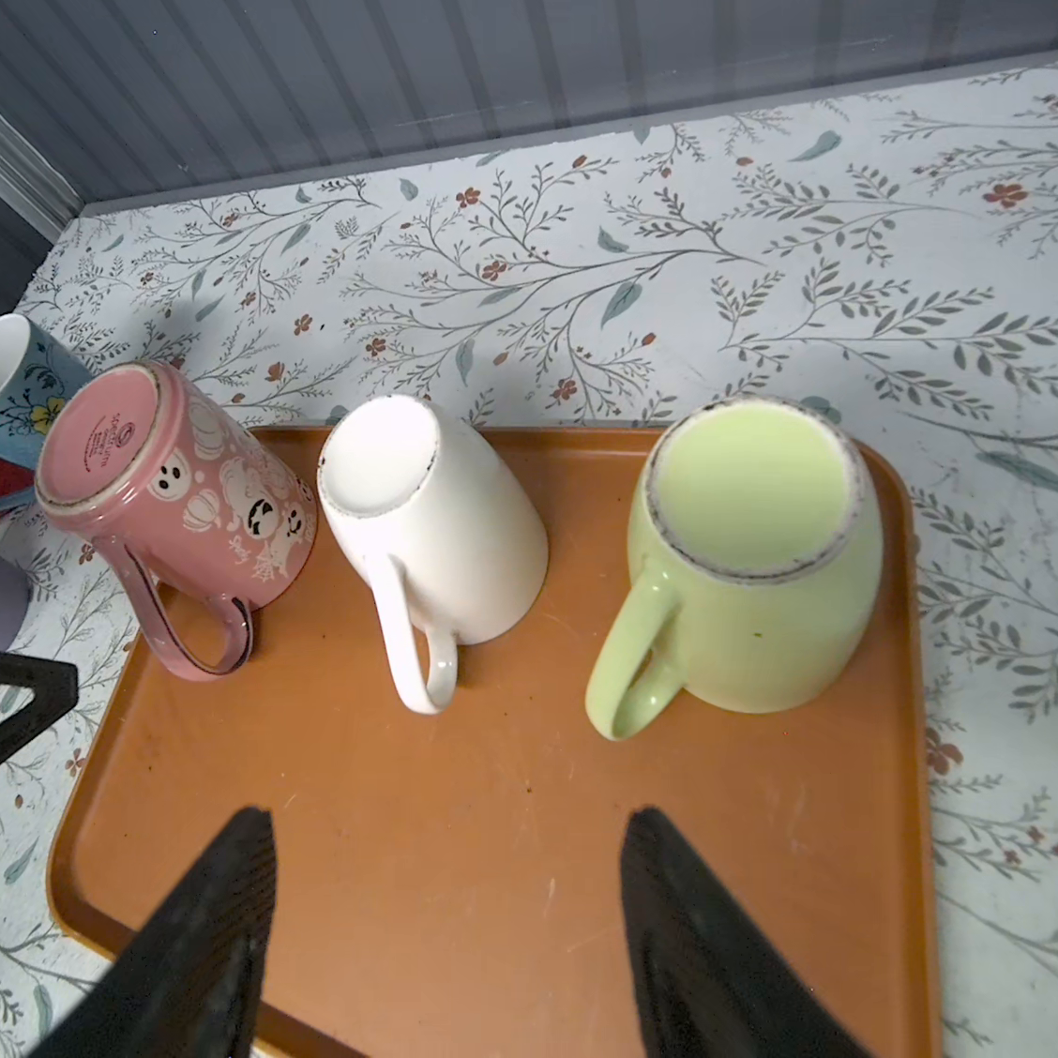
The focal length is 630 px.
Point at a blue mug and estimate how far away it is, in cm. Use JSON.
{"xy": [15, 375], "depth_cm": 37.7}
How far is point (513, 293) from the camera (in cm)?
39.5
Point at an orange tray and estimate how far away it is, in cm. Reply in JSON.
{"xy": [446, 943], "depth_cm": 24.9}
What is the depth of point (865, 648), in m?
0.24
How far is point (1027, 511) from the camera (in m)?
0.24
